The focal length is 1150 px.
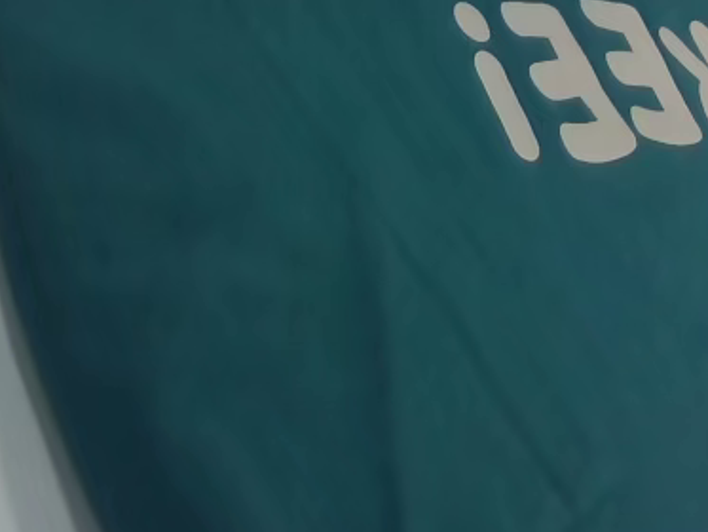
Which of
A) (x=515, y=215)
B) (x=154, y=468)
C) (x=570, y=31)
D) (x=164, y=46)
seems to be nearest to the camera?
(x=154, y=468)

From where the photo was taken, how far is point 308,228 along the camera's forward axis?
0.795 ft

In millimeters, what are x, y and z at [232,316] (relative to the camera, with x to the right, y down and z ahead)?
(-23, 10, 218)

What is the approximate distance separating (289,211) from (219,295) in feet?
0.100

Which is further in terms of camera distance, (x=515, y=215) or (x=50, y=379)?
(x=515, y=215)

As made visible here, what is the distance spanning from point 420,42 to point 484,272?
0.067 metres

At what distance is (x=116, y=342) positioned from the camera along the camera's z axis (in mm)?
201

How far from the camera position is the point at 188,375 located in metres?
0.206

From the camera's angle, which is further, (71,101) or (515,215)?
(515,215)

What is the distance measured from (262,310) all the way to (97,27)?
0.215ft

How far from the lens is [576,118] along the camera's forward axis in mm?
332

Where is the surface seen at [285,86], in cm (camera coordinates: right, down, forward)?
(-1.5, -4.0, 25.8)

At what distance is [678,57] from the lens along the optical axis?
38.8 centimetres

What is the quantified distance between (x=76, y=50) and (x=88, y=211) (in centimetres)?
3.5

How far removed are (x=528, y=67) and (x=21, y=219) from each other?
173 mm

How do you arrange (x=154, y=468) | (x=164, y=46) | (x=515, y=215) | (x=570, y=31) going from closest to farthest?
(x=154, y=468) < (x=164, y=46) < (x=515, y=215) < (x=570, y=31)

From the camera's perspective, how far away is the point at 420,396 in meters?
0.241

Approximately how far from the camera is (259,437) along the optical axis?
20.9 centimetres

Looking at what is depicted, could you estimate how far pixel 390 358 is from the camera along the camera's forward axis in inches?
9.48

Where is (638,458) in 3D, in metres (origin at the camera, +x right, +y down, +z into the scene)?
(0.066, 0.045, 0.278)

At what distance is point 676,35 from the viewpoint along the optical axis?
39.4 centimetres

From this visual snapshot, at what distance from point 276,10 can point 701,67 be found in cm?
18.2

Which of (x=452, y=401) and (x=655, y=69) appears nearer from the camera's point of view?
(x=452, y=401)
